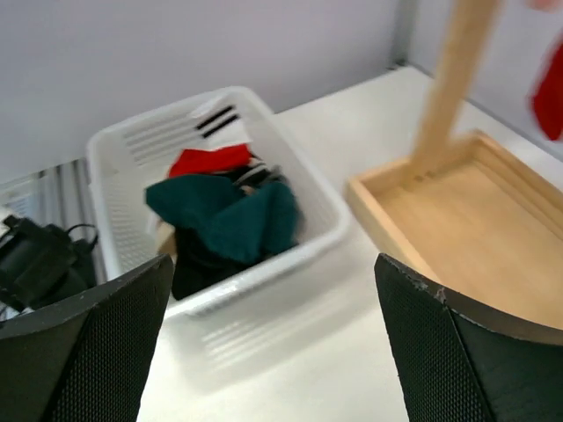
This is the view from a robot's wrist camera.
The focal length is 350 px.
(1) How far into the scene is point (x=142, y=79), counting from the camera? (in centimetres) Tell me briefly.
Solution: Roughly 60.3 centimetres from the viewpoint.
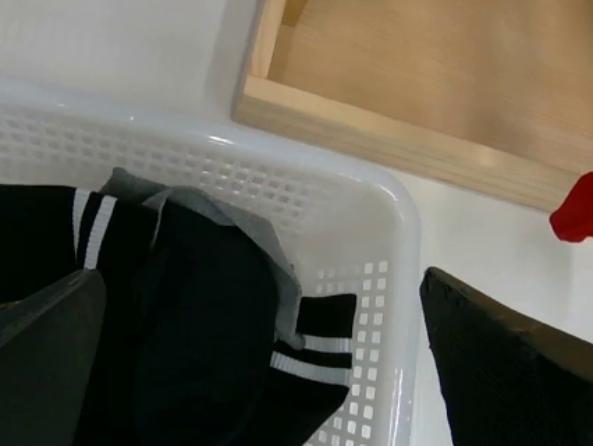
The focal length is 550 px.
(2) How far into the scene is point (x=112, y=128), counting from the camera? (in centimetres) Tell me briefly.
Solution: Roughly 29.2 centimetres from the viewpoint.
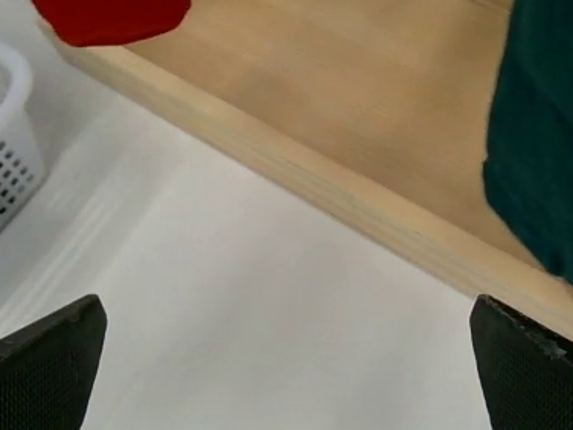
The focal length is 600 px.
(3) How far into the scene is point (x=422, y=412), counting from the camera? (in centimetres) Tell me briefly.
Solution: Roughly 35.3 centimetres from the viewpoint.
